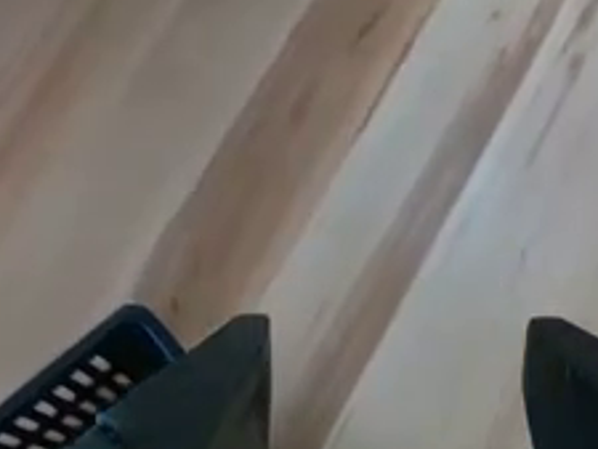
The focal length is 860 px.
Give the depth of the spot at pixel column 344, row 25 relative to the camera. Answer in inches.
13.5

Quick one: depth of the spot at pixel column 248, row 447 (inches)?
3.4

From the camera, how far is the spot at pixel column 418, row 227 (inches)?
12.7

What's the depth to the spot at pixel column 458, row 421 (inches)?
12.1

